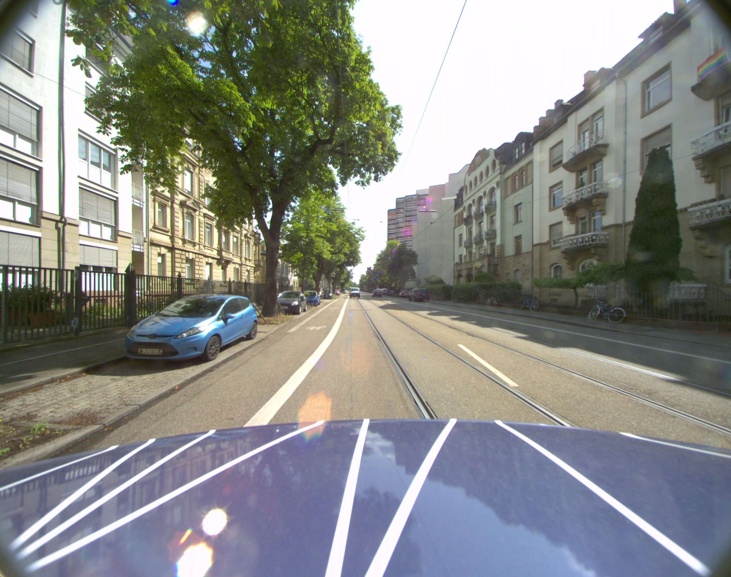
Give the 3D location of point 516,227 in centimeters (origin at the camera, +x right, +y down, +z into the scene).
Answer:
(1640, -704, 2814)

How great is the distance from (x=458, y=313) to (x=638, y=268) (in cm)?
859

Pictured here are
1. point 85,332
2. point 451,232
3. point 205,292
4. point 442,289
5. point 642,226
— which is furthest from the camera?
point 451,232

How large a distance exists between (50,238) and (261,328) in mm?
11185

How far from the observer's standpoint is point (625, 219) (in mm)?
16913

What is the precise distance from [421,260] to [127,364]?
7200 cm

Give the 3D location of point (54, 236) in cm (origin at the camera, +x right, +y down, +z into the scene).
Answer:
(-1468, -258, 1207)

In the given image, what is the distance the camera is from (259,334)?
975 cm

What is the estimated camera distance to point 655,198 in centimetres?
1073

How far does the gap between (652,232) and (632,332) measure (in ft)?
14.6

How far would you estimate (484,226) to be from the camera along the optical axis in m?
33.9

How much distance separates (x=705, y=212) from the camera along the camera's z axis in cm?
1206

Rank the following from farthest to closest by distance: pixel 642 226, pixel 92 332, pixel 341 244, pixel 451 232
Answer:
pixel 451 232
pixel 341 244
pixel 642 226
pixel 92 332

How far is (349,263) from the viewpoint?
5605cm

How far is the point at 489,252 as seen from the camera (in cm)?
3304

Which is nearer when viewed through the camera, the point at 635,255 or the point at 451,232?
the point at 635,255

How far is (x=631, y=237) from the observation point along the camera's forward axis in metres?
11.5

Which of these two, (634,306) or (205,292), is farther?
(205,292)

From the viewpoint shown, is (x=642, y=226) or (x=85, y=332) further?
(x=642, y=226)

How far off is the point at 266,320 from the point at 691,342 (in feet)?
51.0

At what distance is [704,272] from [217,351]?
71.3ft

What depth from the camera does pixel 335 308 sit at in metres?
22.9

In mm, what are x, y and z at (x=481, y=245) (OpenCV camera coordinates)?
(15611, -6296, 35094)
